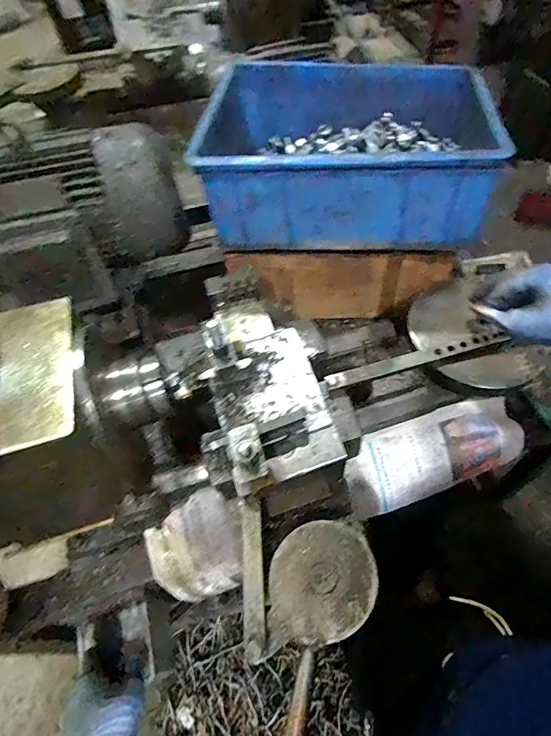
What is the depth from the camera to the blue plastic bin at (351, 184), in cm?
64.5
